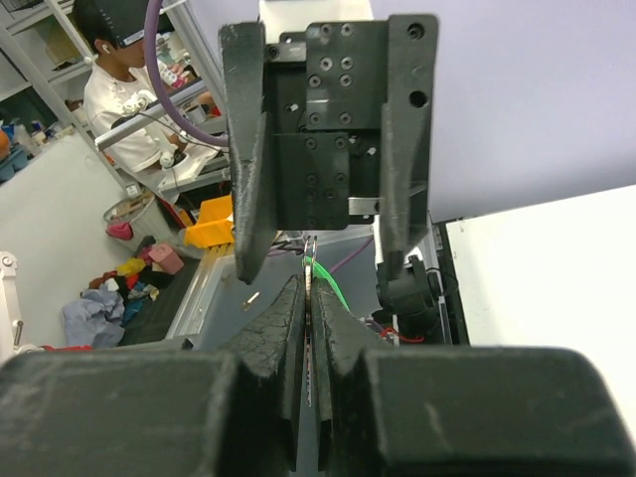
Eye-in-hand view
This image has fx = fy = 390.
Q: Measure the straight-line distance from the spot at pixel (59,189) to the spot at pixel (393,78). Answer in centimetres.
A: 268.5 centimeters
Q: Which is the closer of the two, the spot at pixel (43,324) or the spot at pixel (361,53)?
A: the spot at pixel (361,53)
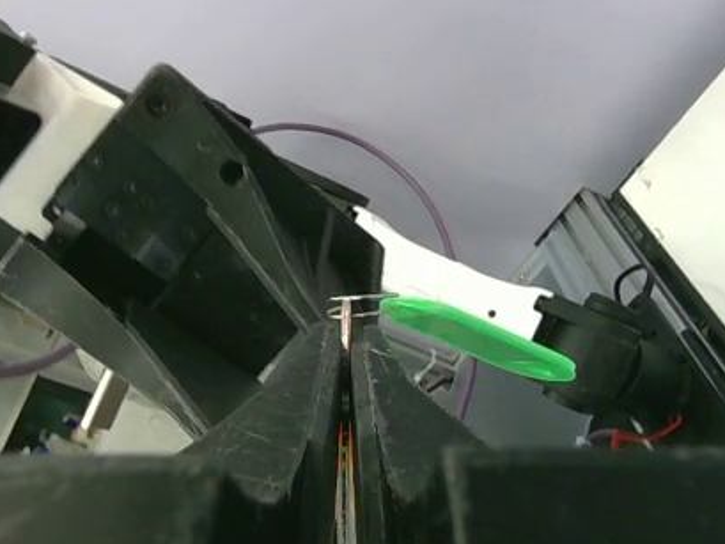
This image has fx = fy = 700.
Q: Measure the straight-line distance from the spot at pixel (459,436) to the spot at pixel (580,248). Answer in centimetres.
A: 73.0 centimeters
Q: Which is the closer of the two, the spot at pixel (580,248) or the spot at pixel (13,484)?
A: the spot at pixel (13,484)
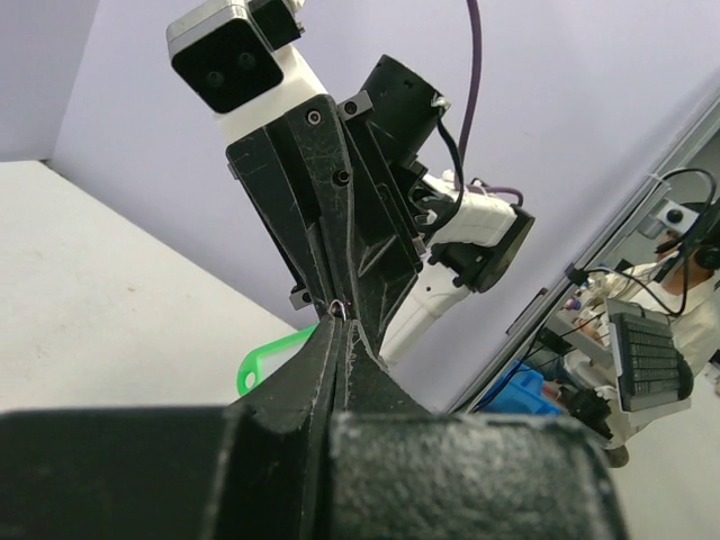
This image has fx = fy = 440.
Q: Measure the straight-line distance from the spot at pixel (650,502) to the spot at pixel (356,396). Answer in centimetres.
A: 311.8 centimeters
Q: Which is the closer of the two, the spot at pixel (356,396) or the spot at pixel (650,502)?
A: the spot at pixel (356,396)
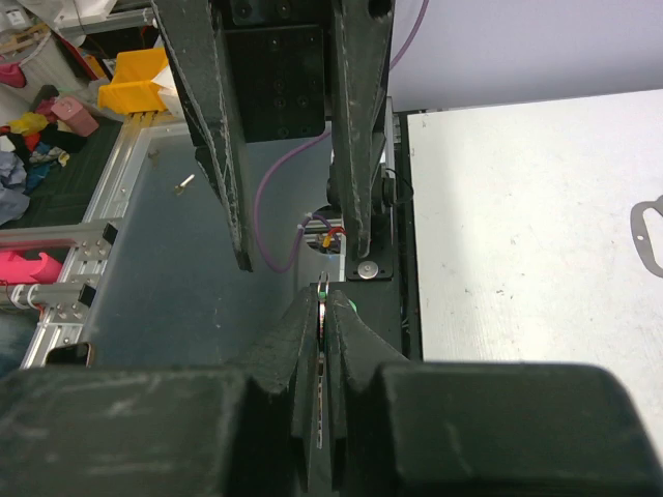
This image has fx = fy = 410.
Q: Measure the straight-line distance from the spot at pixel (400,24) to the spot at pixel (44,328). Answer in centimetres.
A: 75.9 centimeters
Q: Which is the closer of the two, the spot at pixel (44,328) or the spot at pixel (82,130)?
A: the spot at pixel (44,328)
